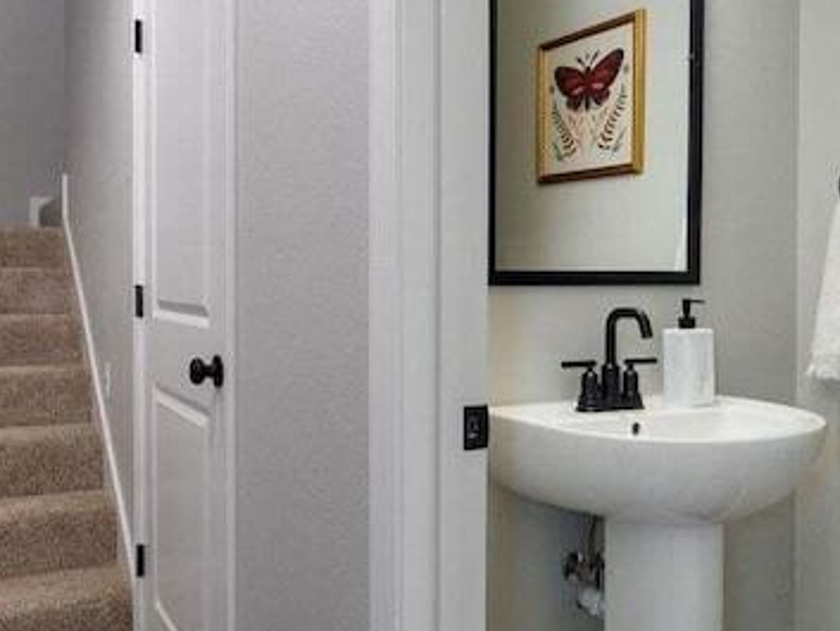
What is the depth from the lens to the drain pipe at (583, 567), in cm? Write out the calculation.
Opposite edges: (594, 516), (594, 618)
Real size across the view ≈ 19.7 cm
Apparent size = 618 - 516 = 102 px
Focal length ≈ 900 px
Depth = focal length × real size / apparent size = 900 × 19.7 / 102 = 173.8 cm
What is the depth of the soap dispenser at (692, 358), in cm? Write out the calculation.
Opposite edges: (686, 297), (689, 406)
Real size across the view ≈ 21.1 cm
Apparent size = √((689 - 686)² + (406 - 297)²) = 109 px
Depth = focal length × real size / apparent size = 900 × 21.1 / 109 = 174.2 cm
